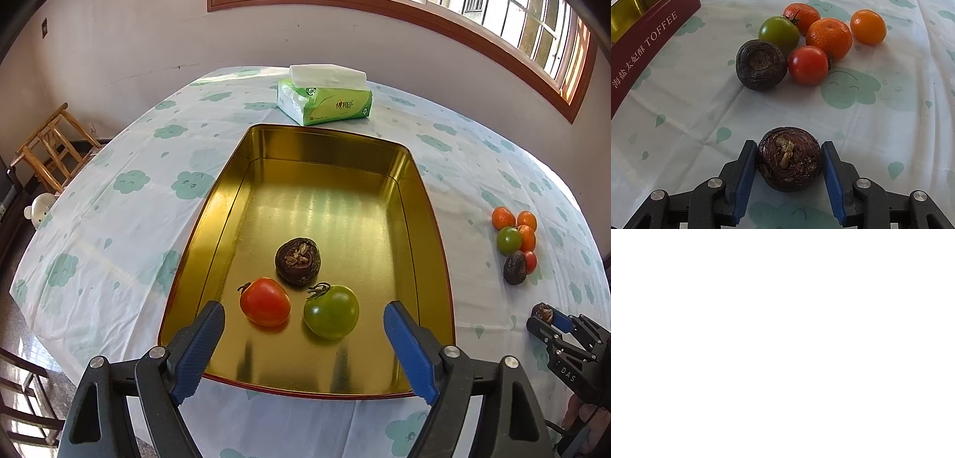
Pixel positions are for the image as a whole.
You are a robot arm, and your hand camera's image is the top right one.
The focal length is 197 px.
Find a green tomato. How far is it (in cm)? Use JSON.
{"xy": [779, 33], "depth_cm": 15.8}
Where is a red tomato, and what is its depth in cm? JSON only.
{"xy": [808, 64], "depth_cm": 14.5}
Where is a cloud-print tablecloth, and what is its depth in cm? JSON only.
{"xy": [931, 102], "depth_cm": 14.8}
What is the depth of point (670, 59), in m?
0.188
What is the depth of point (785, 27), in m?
0.158
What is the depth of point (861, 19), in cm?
17.6
